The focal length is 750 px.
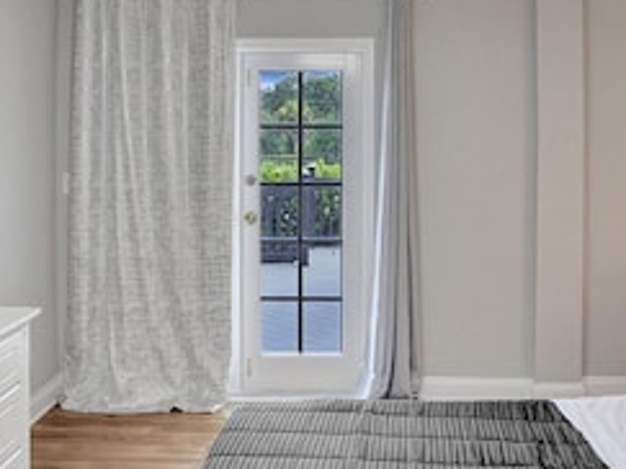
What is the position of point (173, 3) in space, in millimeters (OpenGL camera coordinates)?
(-773, 1299, -4134)

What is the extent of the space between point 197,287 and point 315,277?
67 cm

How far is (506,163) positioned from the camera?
4.18 m

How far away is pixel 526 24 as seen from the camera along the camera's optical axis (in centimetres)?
405

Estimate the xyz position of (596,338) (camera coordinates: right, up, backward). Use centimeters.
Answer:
(160, -57, -424)

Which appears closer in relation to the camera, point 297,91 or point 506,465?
point 506,465

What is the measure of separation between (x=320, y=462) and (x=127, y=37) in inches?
109

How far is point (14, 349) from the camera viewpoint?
3.00 metres

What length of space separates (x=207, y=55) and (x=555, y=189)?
2072 mm

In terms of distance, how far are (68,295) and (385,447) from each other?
2.59 metres

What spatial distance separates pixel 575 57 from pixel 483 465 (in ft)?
8.30

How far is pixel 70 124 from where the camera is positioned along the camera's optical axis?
14.1 feet

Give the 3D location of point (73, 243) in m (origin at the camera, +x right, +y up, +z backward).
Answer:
(-1.31, -0.02, -4.34)

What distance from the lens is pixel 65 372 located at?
4.46 m

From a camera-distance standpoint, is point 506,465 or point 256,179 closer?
point 506,465

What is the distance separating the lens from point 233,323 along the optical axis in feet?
14.6

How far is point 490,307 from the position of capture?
429 centimetres

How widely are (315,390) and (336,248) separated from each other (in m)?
0.82

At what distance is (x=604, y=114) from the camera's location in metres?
4.07

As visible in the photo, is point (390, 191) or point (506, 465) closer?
point (506, 465)

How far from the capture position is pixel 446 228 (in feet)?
13.9
